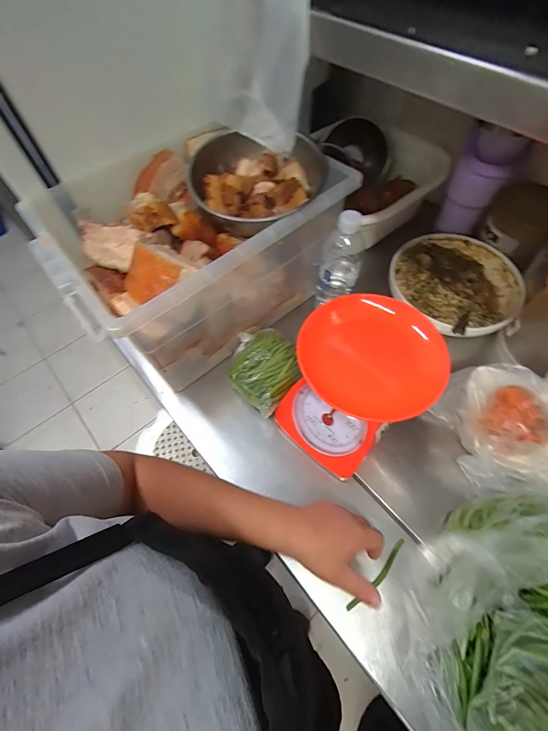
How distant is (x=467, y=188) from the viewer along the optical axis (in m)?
0.588

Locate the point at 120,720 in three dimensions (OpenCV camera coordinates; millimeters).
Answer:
(-71, 164, 149)

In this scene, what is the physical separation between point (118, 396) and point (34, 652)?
1387 millimetres

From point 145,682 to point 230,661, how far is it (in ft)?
0.173

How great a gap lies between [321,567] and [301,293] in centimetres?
42.3

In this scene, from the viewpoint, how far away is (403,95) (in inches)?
28.56

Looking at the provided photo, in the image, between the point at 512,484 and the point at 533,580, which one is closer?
the point at 533,580

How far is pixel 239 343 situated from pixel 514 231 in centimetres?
59.0

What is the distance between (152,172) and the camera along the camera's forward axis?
1.676 ft

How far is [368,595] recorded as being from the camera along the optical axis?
0.325 meters

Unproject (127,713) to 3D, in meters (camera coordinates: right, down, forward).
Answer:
(-0.069, 0.164, 0.152)

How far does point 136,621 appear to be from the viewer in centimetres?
17.8

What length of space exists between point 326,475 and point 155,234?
41.8 cm

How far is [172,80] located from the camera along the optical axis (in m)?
0.534

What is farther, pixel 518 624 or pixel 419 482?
pixel 419 482

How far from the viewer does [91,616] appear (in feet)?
0.551

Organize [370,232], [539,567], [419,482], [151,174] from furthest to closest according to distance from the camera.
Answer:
[419,482] > [370,232] > [151,174] > [539,567]

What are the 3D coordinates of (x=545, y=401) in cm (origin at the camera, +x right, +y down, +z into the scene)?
(34.8, 4.6, 41.5)

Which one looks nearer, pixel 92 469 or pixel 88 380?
pixel 92 469

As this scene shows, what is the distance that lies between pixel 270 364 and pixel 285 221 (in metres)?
0.195

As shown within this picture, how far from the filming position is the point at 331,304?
1.307 feet

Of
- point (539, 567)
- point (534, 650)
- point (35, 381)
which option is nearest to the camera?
point (534, 650)

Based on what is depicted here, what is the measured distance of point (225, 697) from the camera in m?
0.179
